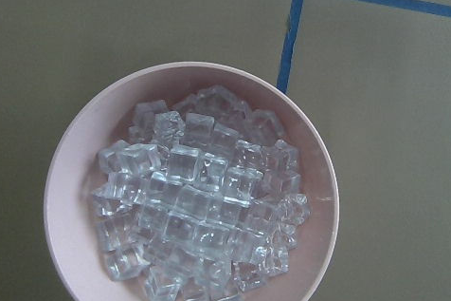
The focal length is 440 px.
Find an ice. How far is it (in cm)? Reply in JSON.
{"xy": [185, 163], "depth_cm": 33.6}
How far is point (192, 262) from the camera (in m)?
0.344
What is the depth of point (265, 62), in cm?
39.8
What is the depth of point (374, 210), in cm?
39.7
